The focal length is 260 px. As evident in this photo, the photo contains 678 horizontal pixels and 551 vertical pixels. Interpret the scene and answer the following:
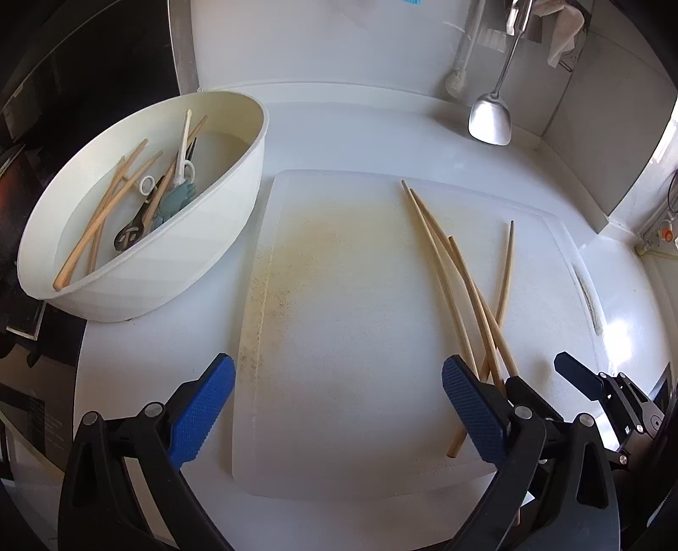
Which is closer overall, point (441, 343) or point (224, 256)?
point (441, 343)

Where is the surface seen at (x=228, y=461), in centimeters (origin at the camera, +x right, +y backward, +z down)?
(-6.7, -12.0, 10.9)

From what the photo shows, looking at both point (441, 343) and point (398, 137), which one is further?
point (398, 137)

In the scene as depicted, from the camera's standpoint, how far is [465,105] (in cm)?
37.8

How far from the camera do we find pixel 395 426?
13.6cm

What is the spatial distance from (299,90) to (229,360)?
0.453 metres

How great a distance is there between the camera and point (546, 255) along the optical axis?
225mm

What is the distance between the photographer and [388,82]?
0.360 meters

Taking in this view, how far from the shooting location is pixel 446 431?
0.135 metres

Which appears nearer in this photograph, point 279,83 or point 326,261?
point 326,261

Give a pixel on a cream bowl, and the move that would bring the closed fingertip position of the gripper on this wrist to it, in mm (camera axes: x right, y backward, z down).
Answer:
[237,221], offset (-72, -40, -78)

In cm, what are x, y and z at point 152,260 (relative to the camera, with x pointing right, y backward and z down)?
(-10.4, -11.8, -1.3)

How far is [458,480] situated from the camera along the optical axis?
11.8 centimetres

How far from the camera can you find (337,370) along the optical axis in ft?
0.497

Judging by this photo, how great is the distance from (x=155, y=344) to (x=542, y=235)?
1.339 ft

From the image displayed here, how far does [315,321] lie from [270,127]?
11.73 inches

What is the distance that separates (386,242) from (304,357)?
111 mm

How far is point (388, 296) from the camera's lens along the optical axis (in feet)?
0.591
